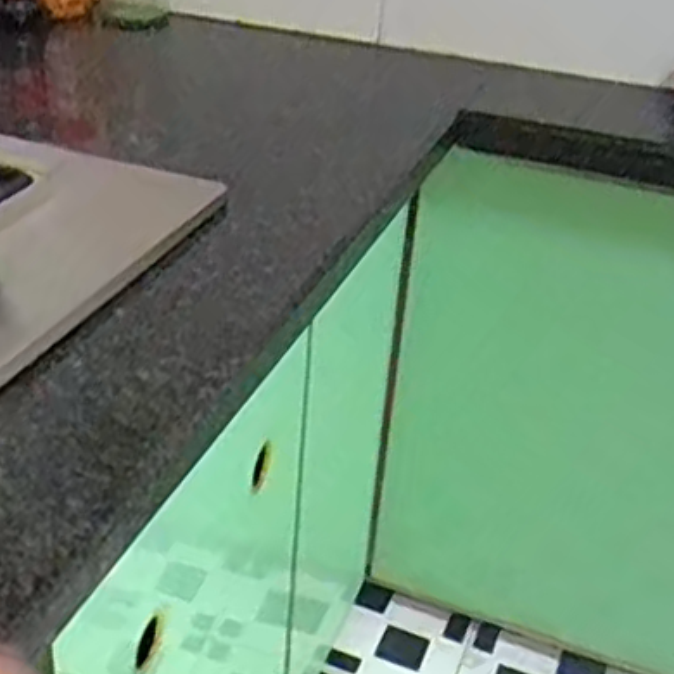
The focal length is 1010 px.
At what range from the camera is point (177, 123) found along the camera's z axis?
1.289 metres

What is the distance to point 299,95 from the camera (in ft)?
4.115

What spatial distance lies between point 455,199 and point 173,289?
61.5cm

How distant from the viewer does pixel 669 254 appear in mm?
1158

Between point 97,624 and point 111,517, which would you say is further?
point 97,624

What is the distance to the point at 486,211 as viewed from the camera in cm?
117.7

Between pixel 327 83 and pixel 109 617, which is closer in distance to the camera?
pixel 327 83

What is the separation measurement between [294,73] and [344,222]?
0.680 feet

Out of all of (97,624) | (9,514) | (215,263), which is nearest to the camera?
(9,514)

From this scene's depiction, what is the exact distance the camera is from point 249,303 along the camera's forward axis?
644 millimetres

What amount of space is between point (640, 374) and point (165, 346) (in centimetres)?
102.4

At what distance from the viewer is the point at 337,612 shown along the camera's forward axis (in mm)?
1416

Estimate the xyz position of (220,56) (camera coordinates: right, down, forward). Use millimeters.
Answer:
(-143, -342, 1233)

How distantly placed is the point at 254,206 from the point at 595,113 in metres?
0.454

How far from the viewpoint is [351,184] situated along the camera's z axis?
52.45 inches

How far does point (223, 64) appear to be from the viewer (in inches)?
48.78

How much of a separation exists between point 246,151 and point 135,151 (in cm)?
14.5

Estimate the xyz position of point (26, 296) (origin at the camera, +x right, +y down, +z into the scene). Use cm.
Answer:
(-21.6, -2.8, 69.4)

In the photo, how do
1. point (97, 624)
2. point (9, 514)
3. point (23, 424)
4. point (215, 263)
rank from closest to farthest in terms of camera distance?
point (9, 514) → point (23, 424) → point (215, 263) → point (97, 624)

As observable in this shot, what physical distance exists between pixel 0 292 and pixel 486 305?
0.808 meters

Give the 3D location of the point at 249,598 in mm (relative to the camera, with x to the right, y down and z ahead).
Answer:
(-126, 378, 1442)

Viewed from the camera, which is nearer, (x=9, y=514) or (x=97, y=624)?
(x=9, y=514)

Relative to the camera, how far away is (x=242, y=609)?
1.439 meters
